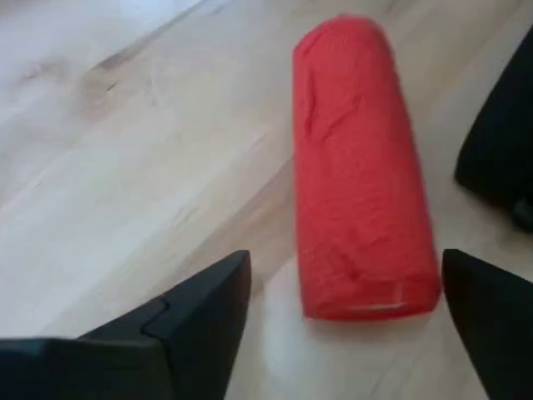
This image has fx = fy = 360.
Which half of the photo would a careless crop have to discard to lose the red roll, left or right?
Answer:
right
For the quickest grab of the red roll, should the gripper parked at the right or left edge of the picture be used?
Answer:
right
